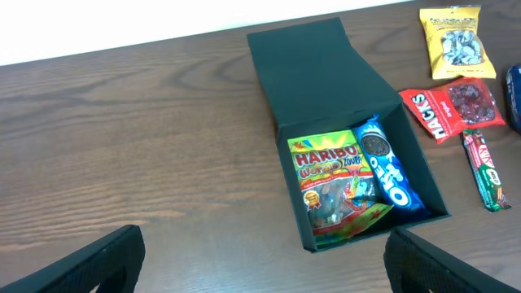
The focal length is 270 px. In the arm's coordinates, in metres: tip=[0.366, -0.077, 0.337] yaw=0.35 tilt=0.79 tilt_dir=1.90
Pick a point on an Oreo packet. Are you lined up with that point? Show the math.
Oreo packet: at (400, 196)
Going straight down, the gripper lands at: (255, 238)
Offset right in the image ≈ 0.220 m
Offset up in the image ≈ 0.061 m
Image right, in the arm's axes = (cos(yaw), sin(yaw)) = (cos(0.35), sin(0.35)) = (0.939, 0.343)
Image up, in the arm's axes = (-sin(yaw), cos(yaw)) = (-0.343, 0.939)
Move = offset right × image right + offset up × image up = 0.220 × (0.939, 0.343) + 0.061 × (-0.343, 0.939) = (0.186, 0.133) m
Goal = tip + move = (0.366, -0.077) + (0.186, 0.133) = (0.552, 0.056) m
Length of the move = √(0.186² + 0.133²) = 0.229 m
Lined up (within 0.02 m)? 0.229 ≥ 0.02, so no
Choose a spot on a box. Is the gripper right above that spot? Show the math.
Box: at (326, 89)
Going straight down, the gripper lands at: (255, 238)
Offset right in the image ≈ 0.113 m
Offset up in the image ≈ 0.234 m
Image right, in the arm's axes = (cos(yaw), sin(yaw)) = (cos(0.35), sin(0.35)) = (0.939, 0.343)
Image up, in the arm's axes = (-sin(yaw), cos(yaw)) = (-0.343, 0.939)
Move = offset right × image right + offset up × image up = 0.113 × (0.939, 0.343) + 0.234 × (-0.343, 0.939) = (0.026, 0.258) m
Goal = tip + move = (0.366, -0.077) + (0.026, 0.258) = (0.392, 0.181) m
Length of the move = √(0.026² + 0.258²) = 0.259 m
Lined up (within 0.02 m)? 0.259 ≥ 0.02, so no
